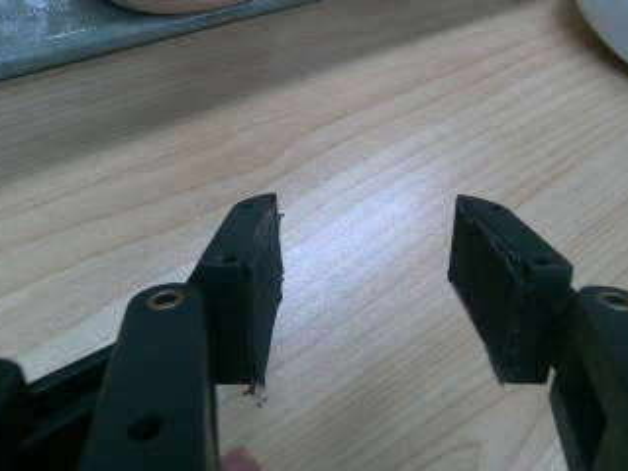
For this image, determine the depth of the surface at (195, 195). [centimeters] 15.4 cm
In three-dimensional space, how far apart are the surface at (193, 150) and the surface at (330, 267) (centimeters)? 6.9 cm
I want to know how far the surface at (193, 150) is from the camera. [centimeters] 16.3 cm
distance from camera to the surface at (326, 348) (centimeters)? 13.6 cm
Now find how far the surface at (293, 354) is from the surface at (195, 195). [centimeters] 6.6 cm
